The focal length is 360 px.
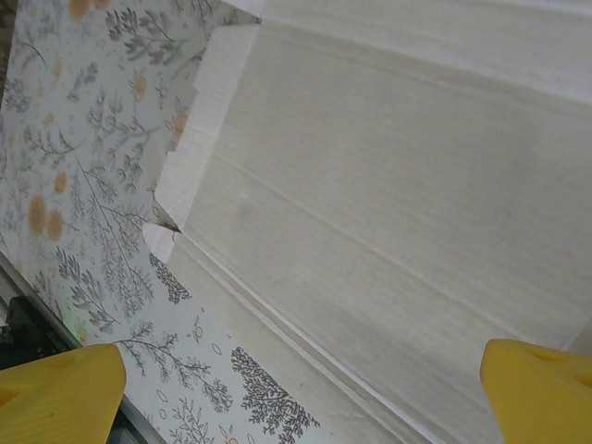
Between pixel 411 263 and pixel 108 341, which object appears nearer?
pixel 411 263

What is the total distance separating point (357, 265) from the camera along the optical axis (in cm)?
15.9

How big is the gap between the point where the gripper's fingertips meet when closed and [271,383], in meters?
0.10

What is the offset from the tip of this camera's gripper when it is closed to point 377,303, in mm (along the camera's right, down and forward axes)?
(32, -1, 60)

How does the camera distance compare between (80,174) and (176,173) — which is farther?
(80,174)

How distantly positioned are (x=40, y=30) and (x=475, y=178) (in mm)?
430

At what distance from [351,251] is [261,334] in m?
0.07

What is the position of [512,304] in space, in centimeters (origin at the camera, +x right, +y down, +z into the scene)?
(7.5, 2.9, 12.6)

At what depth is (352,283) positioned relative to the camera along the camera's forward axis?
160 millimetres

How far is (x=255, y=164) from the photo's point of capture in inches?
7.62

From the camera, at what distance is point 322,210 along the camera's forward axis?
170mm

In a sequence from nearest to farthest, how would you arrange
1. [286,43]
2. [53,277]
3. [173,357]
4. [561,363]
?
[561,363], [286,43], [173,357], [53,277]

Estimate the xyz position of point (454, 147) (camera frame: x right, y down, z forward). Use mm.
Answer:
(60, -29, 138)

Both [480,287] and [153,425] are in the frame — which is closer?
[480,287]

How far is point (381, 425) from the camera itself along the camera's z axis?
0.15 metres

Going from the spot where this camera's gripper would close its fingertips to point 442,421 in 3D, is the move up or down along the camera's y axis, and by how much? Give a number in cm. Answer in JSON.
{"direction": "down", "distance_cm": 4.1}

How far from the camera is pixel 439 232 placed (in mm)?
140

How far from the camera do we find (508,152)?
0.13m

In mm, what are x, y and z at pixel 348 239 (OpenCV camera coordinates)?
(22, 8, 162)

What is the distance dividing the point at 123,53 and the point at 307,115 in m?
0.18

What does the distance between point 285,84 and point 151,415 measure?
8.90 inches

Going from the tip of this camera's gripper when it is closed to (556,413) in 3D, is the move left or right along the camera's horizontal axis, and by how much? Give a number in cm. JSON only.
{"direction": "right", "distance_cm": 4.9}

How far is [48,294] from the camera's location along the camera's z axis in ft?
1.07

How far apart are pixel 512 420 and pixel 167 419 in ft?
0.70

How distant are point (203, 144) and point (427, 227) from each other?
0.14 metres

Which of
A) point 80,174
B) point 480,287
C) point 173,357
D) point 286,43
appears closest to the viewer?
point 480,287

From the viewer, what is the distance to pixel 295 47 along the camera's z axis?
7.15 inches
